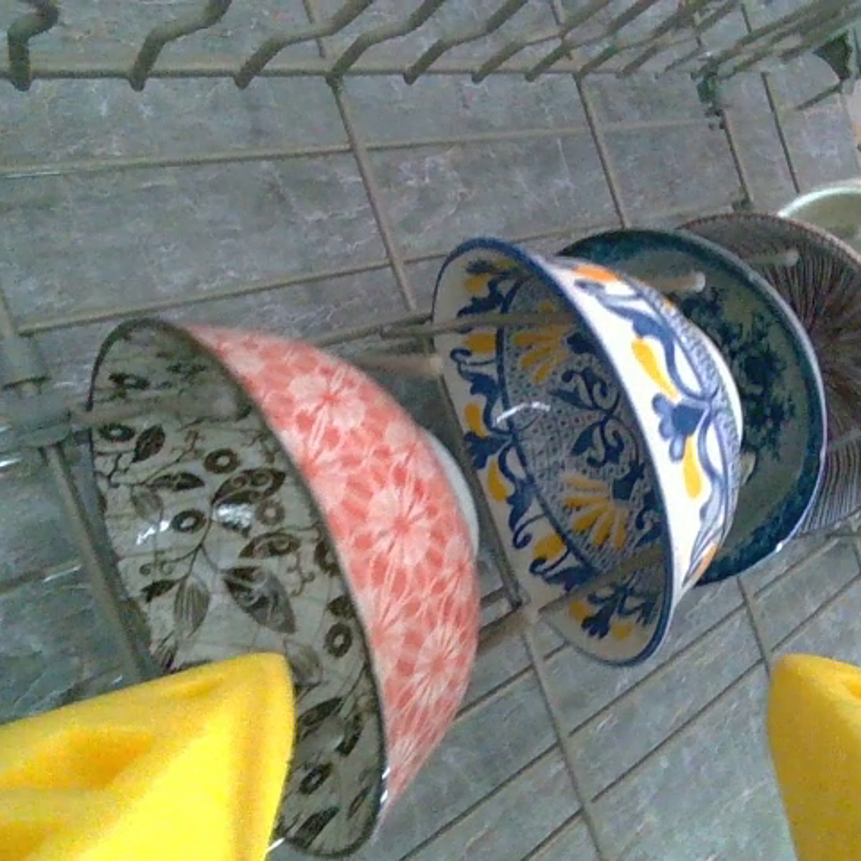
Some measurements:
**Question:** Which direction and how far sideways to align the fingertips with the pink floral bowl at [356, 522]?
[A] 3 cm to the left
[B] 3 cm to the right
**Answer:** [A]

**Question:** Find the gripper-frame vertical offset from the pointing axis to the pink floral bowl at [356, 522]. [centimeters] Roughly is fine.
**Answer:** 1 cm up

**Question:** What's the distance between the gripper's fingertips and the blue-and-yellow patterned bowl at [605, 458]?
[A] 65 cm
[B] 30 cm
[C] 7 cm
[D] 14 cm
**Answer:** [D]

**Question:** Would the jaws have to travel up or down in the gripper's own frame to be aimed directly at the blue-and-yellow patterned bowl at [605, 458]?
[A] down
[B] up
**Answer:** [A]

